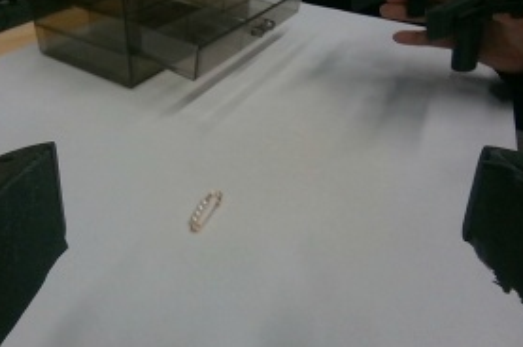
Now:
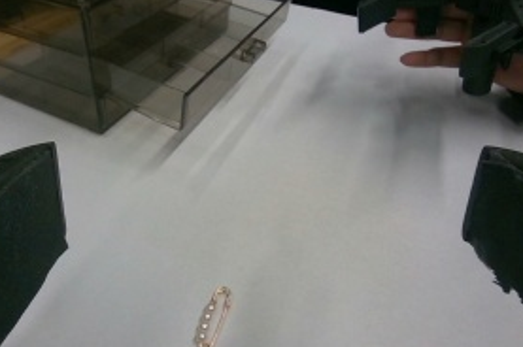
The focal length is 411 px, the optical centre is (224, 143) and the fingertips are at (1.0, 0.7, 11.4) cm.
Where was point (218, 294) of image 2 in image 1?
[212, 195]
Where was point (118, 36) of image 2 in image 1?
[151, 10]
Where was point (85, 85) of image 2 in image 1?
[121, 45]
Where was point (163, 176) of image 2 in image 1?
[179, 119]
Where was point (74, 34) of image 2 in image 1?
[114, 2]
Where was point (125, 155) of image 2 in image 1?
[149, 104]
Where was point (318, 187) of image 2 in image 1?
[309, 135]
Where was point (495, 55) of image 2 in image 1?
[456, 20]
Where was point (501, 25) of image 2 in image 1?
out of view
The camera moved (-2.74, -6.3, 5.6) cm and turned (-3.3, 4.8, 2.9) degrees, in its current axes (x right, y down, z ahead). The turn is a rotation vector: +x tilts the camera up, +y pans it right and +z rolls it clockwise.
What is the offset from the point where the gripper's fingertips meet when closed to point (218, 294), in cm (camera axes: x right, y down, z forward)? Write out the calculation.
Same point in image 1: (212, 195)
Lens distortion: small
Corrected for the turn = (212, 195) rotated by (3.3, -4.8, -2.9) degrees = (180, 173)
Shift in y = 173 - 294 = -121 px
Pixels from centre = 173 - 143 = 30 px
Depth = (focal length * move down - pixels from centre * move ahead) / shift = (411 * (-6.3) - 30 * 5.6) / (-121) = (-2589.3 - 168) / (-121) = -2757.3 / (-121) = 22.8 cm
Right of the camera = (x - centre x) * depth / focal length = (218 - 224) * 22.8 / 411 = -0.3 cm
Down from the camera = (y - centre y) * depth / focal length = (294 - 143) * 22.8 / 411 = 8.4 cm
Offset = (right, down, depth) - fingertips = (-0.3, 8.4, 22.8) - (1.0, 0.7, 11.4) = (-1.3, 7.7, 11.4) cm
Is that point where the fingertips would close? no
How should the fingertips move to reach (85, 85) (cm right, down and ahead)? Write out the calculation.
Same point in image 1: (121, 45)
Lens distortion: small
Corrected for the turn = (121, 45) rotated by (3.3, -4.8, -2.9) degrees = (76, 23)
Shift in y = 23 - 85 = -62 px
Pixels from centre = 23 - 143 = -120 px
Depth = (focal length * move down - pixels from centre * move ahead) / shift = (411 * (-6.3) - (-120) * 5.6) / (-62) = (-2589.3 - (-672)) / (-62) = -1917.3 / (-62) = 30.9 cm
Right of the camera = (x - centre x) * depth / focal length = (85 - 224) * 30.9 / 411 = -10.5 cm
Down from the camera = (y - centre y) * depth / focal length = (85 - 143) * 30.9 / 411 = -4.4 cm
Offset = (right, down, depth) - fingertips = (-10.5, -4.4, 30.9) - (1.0, 0.7, 11.4) = (-11.5, -5.1, 19.5) cm
Is that point where the fingertips would close? no
